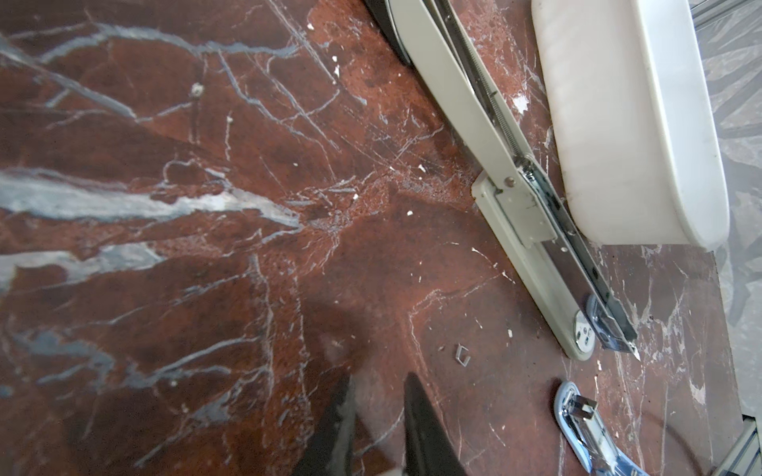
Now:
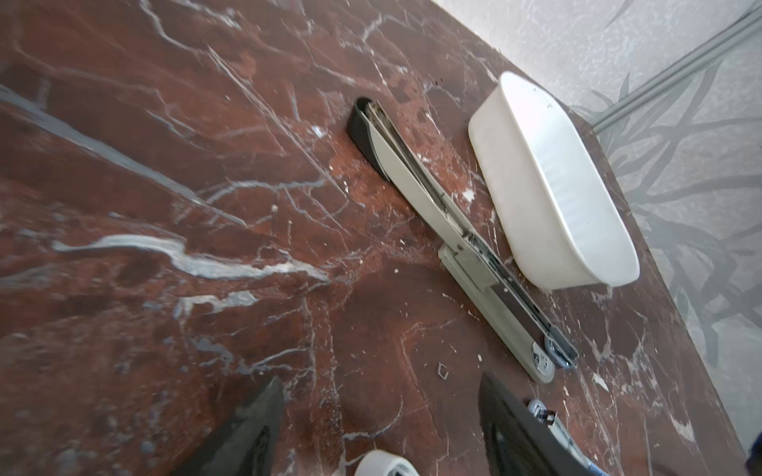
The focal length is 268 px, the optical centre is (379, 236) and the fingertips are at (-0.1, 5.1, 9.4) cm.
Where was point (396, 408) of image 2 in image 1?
[396, 411]
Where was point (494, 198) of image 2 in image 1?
[555, 111]
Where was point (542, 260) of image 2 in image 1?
[613, 208]
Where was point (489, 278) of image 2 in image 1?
[544, 231]
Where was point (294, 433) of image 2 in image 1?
[235, 468]
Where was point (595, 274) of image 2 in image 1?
[694, 234]
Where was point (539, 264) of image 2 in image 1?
[606, 212]
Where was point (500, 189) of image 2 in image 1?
[568, 98]
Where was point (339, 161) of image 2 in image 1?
[326, 16]
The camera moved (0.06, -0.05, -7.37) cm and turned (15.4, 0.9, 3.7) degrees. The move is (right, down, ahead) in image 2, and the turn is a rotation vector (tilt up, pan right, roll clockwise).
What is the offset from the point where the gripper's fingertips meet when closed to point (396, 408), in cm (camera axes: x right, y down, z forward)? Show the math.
In image 1: (396, 411)
Lens distortion: small
With the camera's turn undone = (396, 411) rotated by (-15.4, -0.9, -3.7) degrees = (413, 537)
Shift in y = 537 - 408 = 129 px
Pixels from centre = 537 - 236 = 301 px
Depth = (focal length × move down - pixels from centre × move ahead) / shift = (268 × (-0.05) - 301 × (-7.37)) / 129 = (-13.4 - (-2218.37)) / 129 = 2204.97 / 129 = 17.1 cm
Right of the camera ≈ 1.1 cm
Down from the camera ≈ 10.3 cm
Offset = (right, down, depth) - fingertips = (1.1, 10.3, 17.1) - (-0.1, 5.1, 9.4) = (1.2, 5.2, 7.7) cm
Would closing now pinch that exact spot? no
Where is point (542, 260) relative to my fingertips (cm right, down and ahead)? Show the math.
In image 1: (613, 208)
Lens distortion: small
With the camera's turn undone = (613, 208) rotated by (-15.4, -0.9, -3.7) degrees = (606, 266)
Shift in x = 606 - 542 = 64 px
Pixels from centre = 606 - 379 = 227 px
Depth = (focal length × move right - pixels from centre × move ahead) / shift = (268 × 0.06 - 227 × (-7.37)) / 64 = (16.08 - (-1672.99)) / 64 = 1689.07 / 64 = 26.4 cm
Right of the camera = (x - centre x) × depth / focal length = (542 - 379) × 26.4 / 268 = 16.1 cm
Down from the camera = (y - centre y) × depth / focal length = (260 - 236) × 26.4 / 268 = 2.4 cm
Offset = (right, down, depth) - fingertips = (16.1, 2.4, 26.4) - (-0.1, 5.1, 9.4) = (16.2, -2.7, 17.0) cm
Would closing now pinch that exact spot? no
